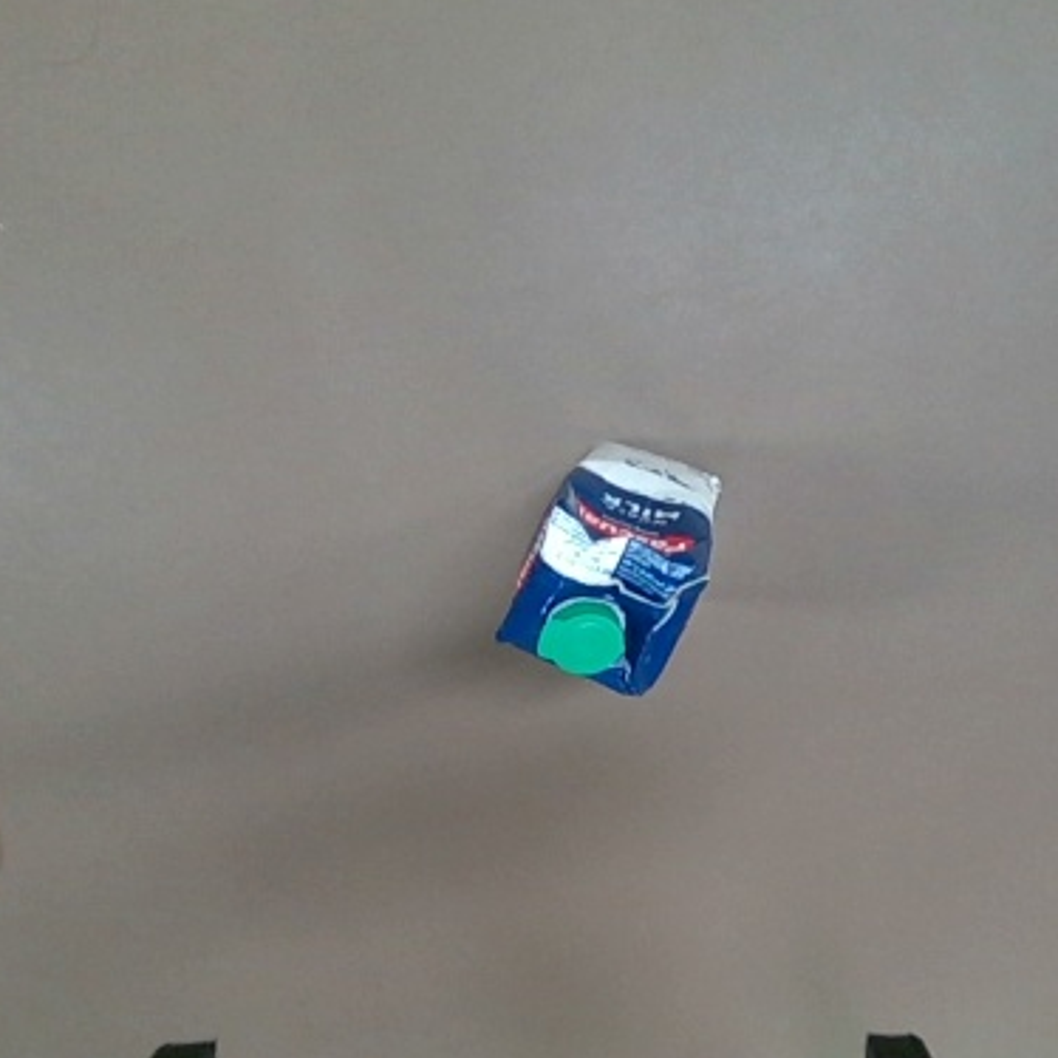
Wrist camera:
The width of the green cap at (586, 632) is 3.5 cm.
